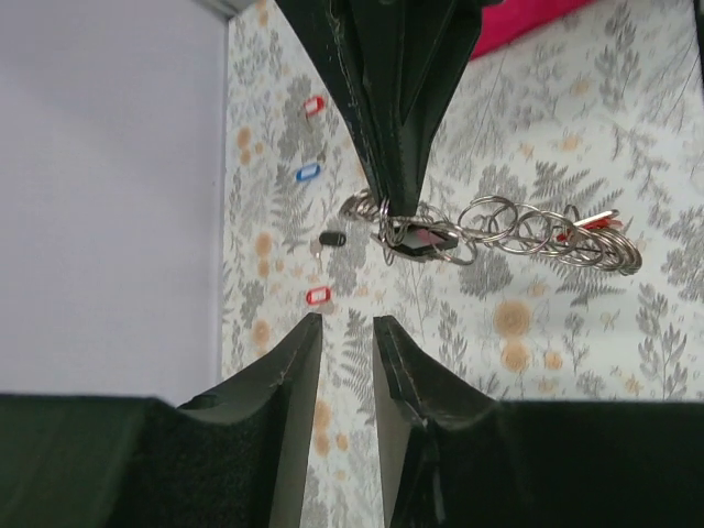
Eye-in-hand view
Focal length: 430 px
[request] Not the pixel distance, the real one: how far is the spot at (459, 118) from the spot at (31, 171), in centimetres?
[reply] 59 cm
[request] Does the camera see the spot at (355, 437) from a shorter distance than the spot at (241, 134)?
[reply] yes
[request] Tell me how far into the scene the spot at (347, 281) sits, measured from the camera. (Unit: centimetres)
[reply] 60 cm
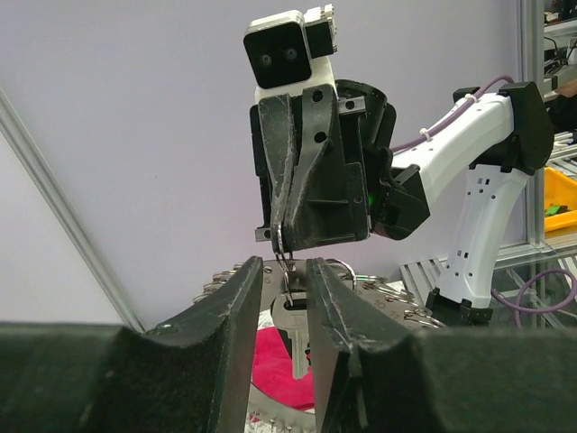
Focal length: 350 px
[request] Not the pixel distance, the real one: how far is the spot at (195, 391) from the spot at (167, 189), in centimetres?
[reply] 80 cm
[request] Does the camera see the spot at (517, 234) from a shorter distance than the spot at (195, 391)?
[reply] no
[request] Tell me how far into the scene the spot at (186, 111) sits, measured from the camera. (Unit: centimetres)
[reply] 73 cm
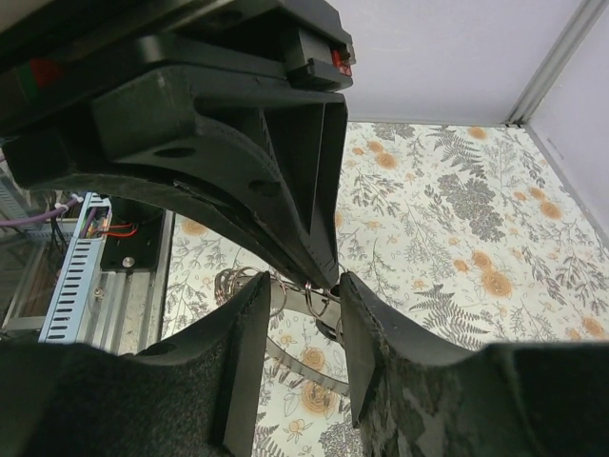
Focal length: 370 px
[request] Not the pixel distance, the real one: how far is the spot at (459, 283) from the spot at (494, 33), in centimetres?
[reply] 49 cm
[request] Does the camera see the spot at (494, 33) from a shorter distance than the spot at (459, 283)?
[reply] no
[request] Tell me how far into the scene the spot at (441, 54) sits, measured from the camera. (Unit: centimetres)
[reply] 72 cm
